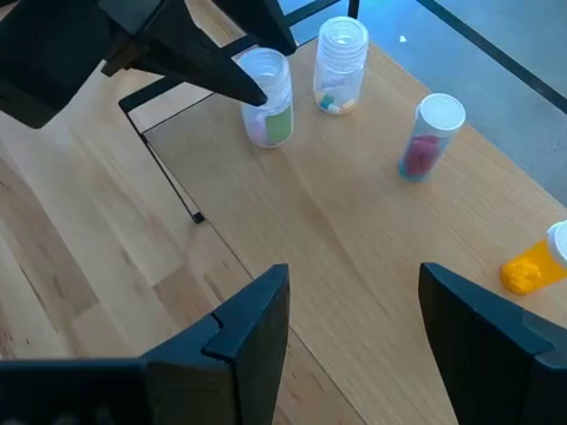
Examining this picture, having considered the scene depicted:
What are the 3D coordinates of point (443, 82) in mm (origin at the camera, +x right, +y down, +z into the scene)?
(691, -565, 1585)

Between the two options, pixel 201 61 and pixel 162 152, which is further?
pixel 162 152

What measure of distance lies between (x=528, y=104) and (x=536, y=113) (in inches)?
2.17

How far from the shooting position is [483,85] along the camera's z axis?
157.1cm

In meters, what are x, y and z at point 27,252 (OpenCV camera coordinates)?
(-0.253, 0.039, 0.408)

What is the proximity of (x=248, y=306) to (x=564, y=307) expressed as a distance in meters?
0.232

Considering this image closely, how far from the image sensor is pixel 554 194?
52.84 inches

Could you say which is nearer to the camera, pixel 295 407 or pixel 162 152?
pixel 162 152

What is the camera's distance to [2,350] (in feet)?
1.210

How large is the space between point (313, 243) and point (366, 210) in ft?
0.141

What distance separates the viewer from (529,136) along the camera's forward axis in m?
1.452

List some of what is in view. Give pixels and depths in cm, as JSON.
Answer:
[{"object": "orange bottle", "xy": [553, 260], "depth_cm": 18.0}]

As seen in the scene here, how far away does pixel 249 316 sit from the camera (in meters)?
0.073

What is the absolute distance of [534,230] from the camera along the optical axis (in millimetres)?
241

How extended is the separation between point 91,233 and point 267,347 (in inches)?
15.26

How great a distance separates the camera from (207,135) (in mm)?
282

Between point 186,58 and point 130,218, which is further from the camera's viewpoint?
point 130,218

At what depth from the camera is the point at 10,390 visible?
0.123 ft
